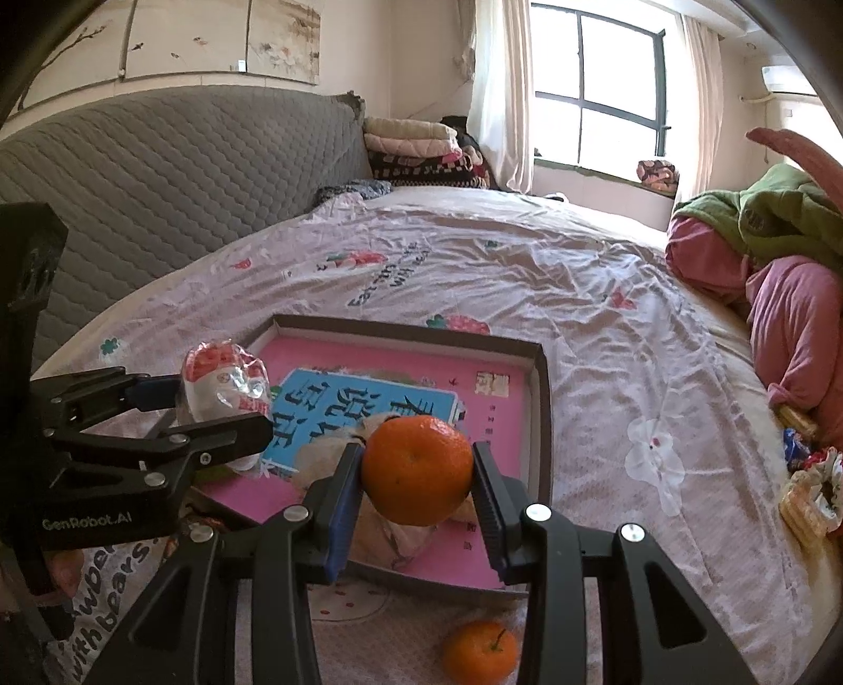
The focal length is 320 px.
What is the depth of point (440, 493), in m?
0.097
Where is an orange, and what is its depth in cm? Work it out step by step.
Location: (417, 469)
Edge pixels: (361, 471), (472, 471)
Size in the image = 472 - 361 = 111 px
Physical size ≈ 3.7 cm
Distance from the camera = focal length × physical size / size in the image = 320 × 3.7 / 111 = 10.7 cm
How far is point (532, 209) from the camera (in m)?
1.060
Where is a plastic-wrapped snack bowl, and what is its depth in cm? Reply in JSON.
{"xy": [224, 381], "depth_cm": 13.2}
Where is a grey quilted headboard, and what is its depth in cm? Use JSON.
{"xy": [270, 146], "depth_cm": 87.6}
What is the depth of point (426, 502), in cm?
9.6
